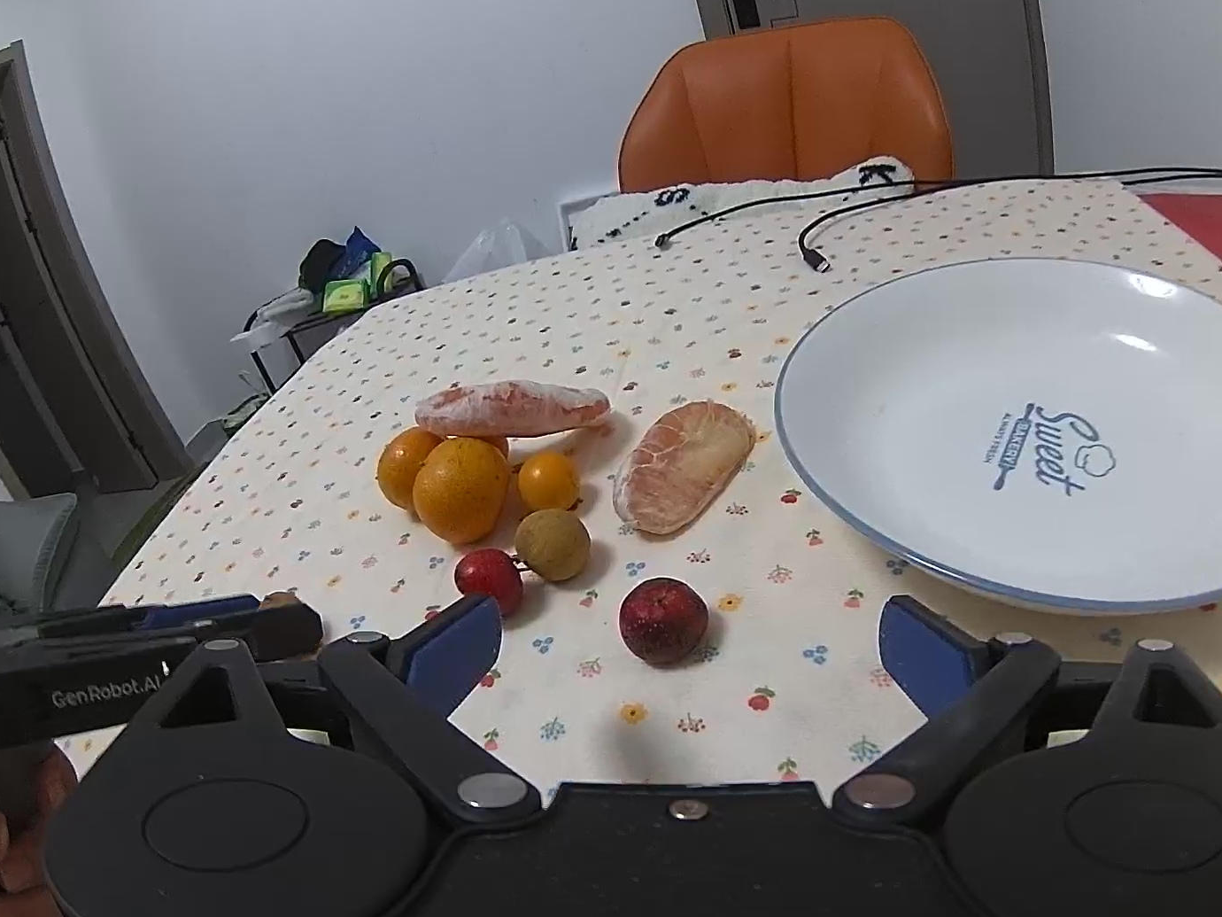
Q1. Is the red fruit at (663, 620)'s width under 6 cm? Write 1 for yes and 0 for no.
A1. 1

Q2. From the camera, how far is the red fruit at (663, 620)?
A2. That's 7.3 in.

